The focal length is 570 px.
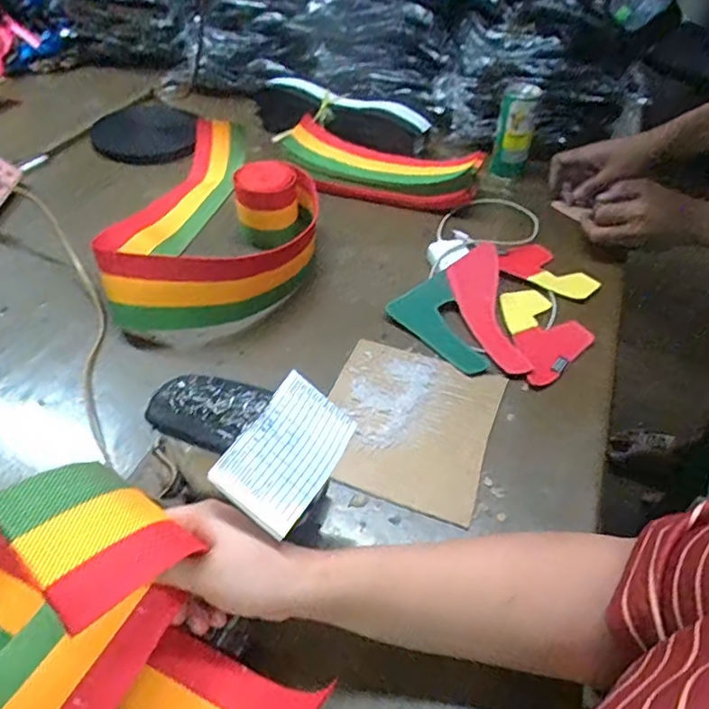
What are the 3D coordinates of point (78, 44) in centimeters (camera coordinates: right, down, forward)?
(-52.7, -59.3, 109.9)

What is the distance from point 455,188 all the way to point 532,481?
44.5 centimetres

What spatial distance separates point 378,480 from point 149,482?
18.8 cm

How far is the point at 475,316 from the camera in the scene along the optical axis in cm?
64.0

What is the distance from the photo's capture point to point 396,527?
1.524 feet

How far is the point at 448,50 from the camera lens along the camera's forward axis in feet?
2.88

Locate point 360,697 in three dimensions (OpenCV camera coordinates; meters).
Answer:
(0.004, 0.224, 0.376)

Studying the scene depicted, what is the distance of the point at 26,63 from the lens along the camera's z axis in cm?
111.8

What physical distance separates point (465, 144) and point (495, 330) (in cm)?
44.8

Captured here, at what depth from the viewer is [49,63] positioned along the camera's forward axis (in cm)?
112.6

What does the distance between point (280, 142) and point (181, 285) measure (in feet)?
1.14

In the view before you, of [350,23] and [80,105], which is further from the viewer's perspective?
[80,105]

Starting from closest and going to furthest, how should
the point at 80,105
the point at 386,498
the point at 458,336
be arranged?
the point at 386,498, the point at 458,336, the point at 80,105

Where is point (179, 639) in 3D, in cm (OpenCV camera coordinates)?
(-11.4, 18.6, 37.4)

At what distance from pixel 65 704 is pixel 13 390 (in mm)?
357

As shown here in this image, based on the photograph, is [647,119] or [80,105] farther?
[80,105]

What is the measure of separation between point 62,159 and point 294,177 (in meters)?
0.42

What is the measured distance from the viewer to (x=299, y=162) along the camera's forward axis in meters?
0.84

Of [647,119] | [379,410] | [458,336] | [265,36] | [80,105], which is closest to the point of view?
[379,410]

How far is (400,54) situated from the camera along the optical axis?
914 mm

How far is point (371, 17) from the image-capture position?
886 mm

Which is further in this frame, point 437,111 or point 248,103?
point 248,103

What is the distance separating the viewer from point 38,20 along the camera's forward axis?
3.583 feet
